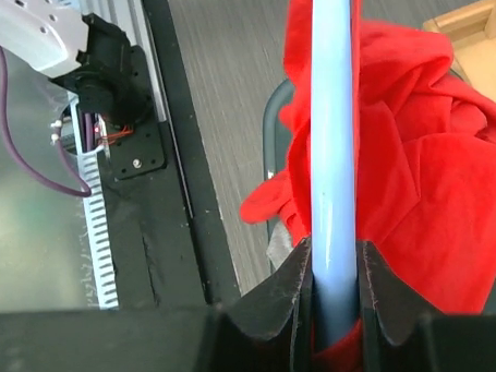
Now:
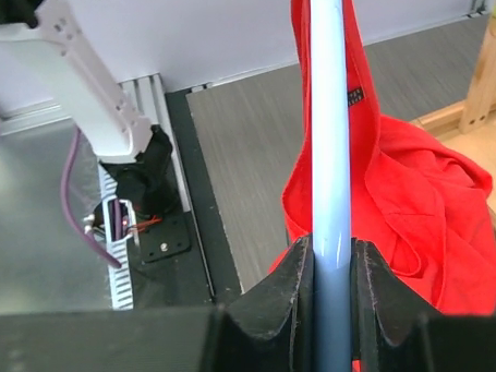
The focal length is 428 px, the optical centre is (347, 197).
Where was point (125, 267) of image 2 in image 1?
[97, 188]
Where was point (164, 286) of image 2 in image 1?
[138, 206]
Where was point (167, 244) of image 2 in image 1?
[140, 161]
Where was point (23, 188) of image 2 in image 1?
out of view
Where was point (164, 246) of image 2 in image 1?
[136, 162]
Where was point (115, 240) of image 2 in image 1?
[86, 151]
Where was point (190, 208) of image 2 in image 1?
[166, 117]
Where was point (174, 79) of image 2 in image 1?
out of view
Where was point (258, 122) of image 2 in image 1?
[245, 11]
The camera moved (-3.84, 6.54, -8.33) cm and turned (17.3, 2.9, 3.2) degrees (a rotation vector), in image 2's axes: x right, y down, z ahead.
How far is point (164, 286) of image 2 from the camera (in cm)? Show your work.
Same point in image 1: (138, 206)
Lens distortion: small
With the camera's turn undone = (138, 206) rotated by (-17.3, -2.9, -3.2) degrees = (102, 356)
Parallax in y = 356 - 286 = 70 px
Pixels from centre = 356 - 197 = 159 px
Depth = (focal length · move down - pixels from centre · move ahead) / parallax = (428 · 6.54 - 159 · (-8.33)) / 70 = (2799.12 - (-1324.47)) / 70 = 4123.59 / 70 = 58.9 cm
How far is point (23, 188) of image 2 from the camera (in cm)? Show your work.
Same point in image 1: out of view, so can't triangulate
Depth by eye ≈ 68.6 cm
